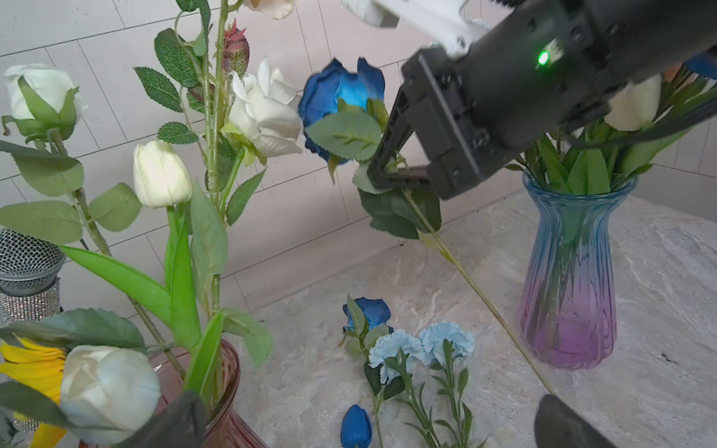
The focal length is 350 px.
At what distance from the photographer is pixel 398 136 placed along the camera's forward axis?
185 mm

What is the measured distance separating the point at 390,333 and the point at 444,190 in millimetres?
368

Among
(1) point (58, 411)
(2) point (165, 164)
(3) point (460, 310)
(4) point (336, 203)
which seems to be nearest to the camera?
(1) point (58, 411)

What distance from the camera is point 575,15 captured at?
11.1 cm

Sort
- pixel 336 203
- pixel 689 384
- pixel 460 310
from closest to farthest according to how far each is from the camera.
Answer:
pixel 689 384, pixel 460 310, pixel 336 203

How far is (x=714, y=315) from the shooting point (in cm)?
40.6

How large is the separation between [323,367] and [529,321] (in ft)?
0.918

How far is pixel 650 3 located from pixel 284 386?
507 millimetres

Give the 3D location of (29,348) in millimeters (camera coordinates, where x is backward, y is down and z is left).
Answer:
(-222, 70, 199)

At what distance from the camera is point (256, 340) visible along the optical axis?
25.2cm

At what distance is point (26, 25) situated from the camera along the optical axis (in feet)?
1.494

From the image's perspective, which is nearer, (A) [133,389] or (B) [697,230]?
(A) [133,389]

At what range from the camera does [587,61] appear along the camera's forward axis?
0.116 metres

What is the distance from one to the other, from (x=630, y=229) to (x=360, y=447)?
0.528m

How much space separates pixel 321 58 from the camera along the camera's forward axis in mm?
567

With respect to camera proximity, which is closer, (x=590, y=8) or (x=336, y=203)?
(x=590, y=8)

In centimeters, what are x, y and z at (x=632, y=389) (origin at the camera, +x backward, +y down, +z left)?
(-36.6, 16.4, -29.2)

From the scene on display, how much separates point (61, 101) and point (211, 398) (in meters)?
0.264

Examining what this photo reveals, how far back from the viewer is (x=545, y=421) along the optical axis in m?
0.089

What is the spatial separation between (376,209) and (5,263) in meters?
0.294

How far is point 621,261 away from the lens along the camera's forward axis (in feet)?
1.670

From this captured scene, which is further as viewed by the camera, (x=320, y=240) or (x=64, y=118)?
(x=320, y=240)

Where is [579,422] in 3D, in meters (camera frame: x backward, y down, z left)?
(-0.078, 0.041, -0.049)
